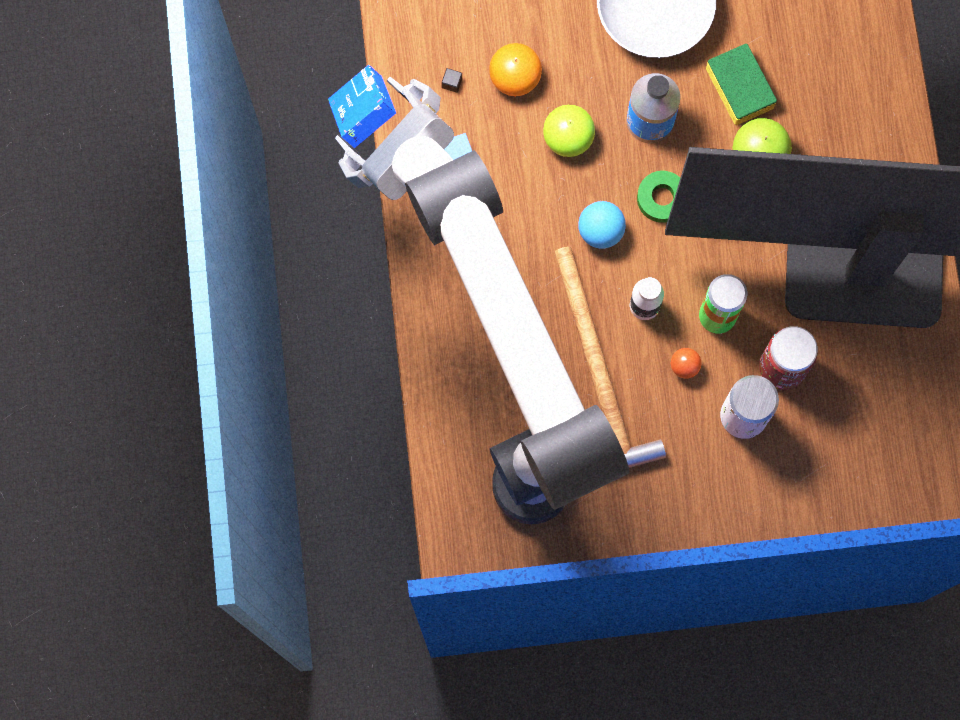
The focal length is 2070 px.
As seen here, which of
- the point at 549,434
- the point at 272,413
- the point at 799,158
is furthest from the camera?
the point at 272,413

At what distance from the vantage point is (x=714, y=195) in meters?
2.661

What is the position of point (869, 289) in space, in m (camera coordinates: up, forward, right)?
(0.099, 2.925, 0.550)

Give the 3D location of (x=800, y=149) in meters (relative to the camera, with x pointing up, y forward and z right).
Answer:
(0.303, 2.981, 0.461)

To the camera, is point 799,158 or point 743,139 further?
point 743,139

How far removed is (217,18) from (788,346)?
0.947 m

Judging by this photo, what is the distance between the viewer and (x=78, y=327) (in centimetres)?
355.4

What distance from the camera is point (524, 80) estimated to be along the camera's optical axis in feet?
9.656

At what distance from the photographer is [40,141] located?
3.627m

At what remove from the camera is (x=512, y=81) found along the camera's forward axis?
2.942 m

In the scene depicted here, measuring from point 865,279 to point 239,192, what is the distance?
0.912 meters

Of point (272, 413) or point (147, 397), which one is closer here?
point (272, 413)

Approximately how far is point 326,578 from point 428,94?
113.3 centimetres

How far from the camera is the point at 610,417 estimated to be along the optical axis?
2871 mm

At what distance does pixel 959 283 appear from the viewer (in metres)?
2.938

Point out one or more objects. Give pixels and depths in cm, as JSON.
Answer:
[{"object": "jar", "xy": [788, 357], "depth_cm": 279.4}, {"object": "sponge", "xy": [741, 84], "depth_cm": 296.7}]

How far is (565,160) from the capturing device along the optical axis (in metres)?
2.979

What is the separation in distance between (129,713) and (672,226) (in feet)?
4.208
